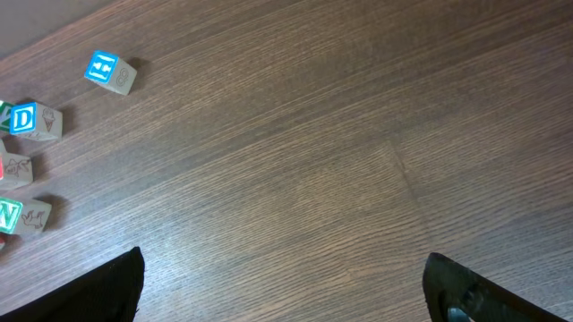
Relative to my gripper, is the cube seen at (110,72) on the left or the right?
left

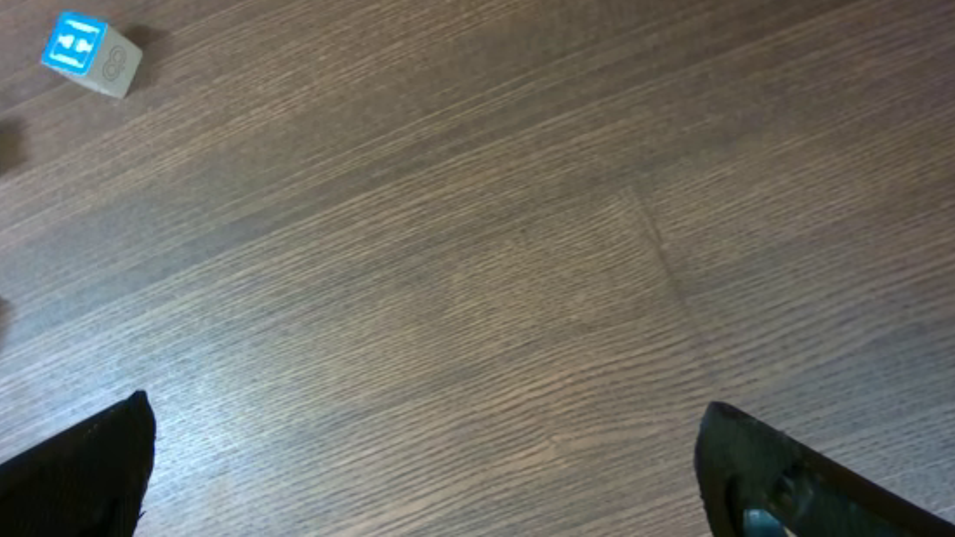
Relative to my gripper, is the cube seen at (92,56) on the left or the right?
left

